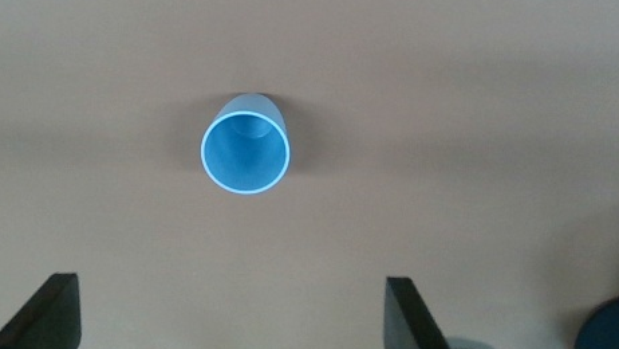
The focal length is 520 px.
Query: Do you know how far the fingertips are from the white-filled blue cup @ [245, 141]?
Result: 39.6 centimetres.
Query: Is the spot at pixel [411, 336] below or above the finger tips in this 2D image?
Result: Below.
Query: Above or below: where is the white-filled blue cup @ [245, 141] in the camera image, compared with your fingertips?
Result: Above.
